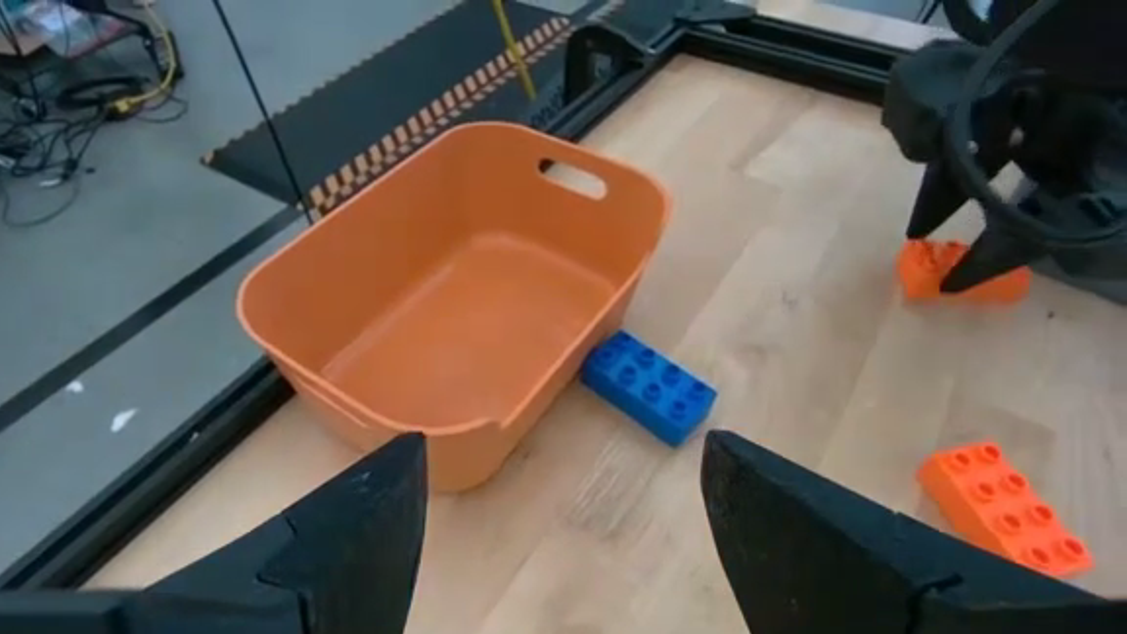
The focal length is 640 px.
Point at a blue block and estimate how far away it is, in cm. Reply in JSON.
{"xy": [650, 384], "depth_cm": 32.6}
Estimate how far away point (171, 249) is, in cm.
181.0
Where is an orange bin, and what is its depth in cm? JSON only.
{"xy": [460, 312], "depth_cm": 38.9}
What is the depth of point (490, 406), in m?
0.345
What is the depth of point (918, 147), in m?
0.302
